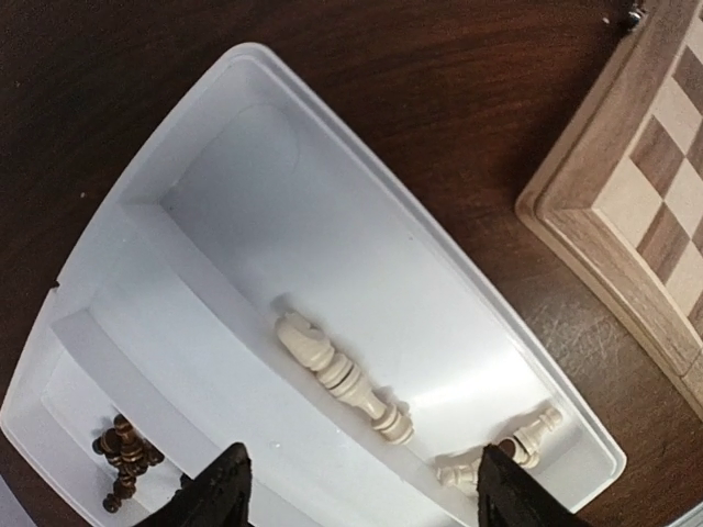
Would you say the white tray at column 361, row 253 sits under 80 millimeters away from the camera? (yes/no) no
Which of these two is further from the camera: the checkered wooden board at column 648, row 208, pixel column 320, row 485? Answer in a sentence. Given the checkered wooden board at column 648, row 208 and pixel column 320, row 485, the farther one from the lens is pixel column 320, row 485.
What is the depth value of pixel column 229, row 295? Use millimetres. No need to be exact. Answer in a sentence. From where the picture was taken, pixel column 229, row 295 is about 156 millimeters away.
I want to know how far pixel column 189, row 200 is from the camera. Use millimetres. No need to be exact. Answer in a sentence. Pixel column 189, row 200 has a depth from the camera of 159 millimeters.
